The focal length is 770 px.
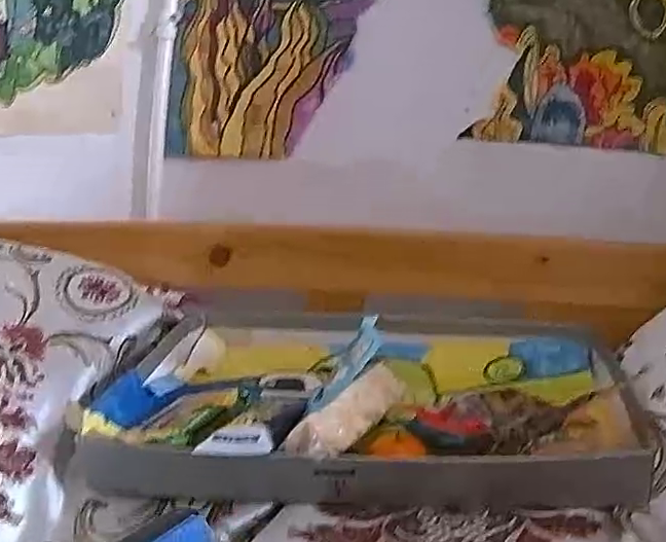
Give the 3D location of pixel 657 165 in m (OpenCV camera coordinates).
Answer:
(0.307, -0.106, 0.685)

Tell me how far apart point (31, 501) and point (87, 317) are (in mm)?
170

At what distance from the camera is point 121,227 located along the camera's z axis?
2.311 feet

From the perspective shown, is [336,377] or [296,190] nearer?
[336,377]

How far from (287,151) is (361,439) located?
0.371 m

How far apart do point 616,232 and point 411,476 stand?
392 millimetres

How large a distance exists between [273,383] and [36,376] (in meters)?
0.195

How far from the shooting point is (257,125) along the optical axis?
29.41 inches

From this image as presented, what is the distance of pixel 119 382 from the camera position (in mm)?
533

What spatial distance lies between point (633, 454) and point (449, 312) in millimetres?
280

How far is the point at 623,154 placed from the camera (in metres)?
0.691

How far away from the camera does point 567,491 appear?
405mm

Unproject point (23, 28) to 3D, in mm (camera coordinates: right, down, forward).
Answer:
(-354, -271, 783)

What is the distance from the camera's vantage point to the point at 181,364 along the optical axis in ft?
2.069

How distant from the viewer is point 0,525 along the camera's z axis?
42.9cm

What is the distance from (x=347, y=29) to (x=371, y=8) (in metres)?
0.031

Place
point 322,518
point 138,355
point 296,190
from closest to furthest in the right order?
point 322,518 < point 138,355 < point 296,190

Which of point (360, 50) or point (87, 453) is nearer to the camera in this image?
point (87, 453)

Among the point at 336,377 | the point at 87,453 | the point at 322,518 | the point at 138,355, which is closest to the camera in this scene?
the point at 322,518

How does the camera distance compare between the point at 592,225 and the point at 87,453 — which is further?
the point at 592,225

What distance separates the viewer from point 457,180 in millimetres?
720

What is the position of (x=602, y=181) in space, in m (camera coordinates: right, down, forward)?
(0.254, -0.088, 0.696)

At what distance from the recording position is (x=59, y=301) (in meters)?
0.583
